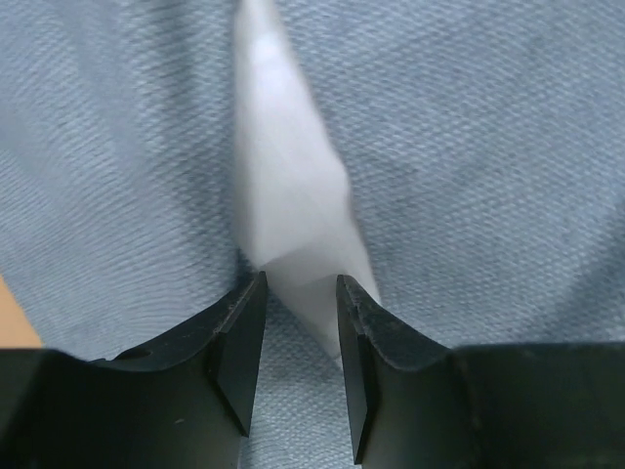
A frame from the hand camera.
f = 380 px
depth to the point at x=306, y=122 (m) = 0.136
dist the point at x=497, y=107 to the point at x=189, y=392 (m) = 0.132
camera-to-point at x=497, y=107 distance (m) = 0.134
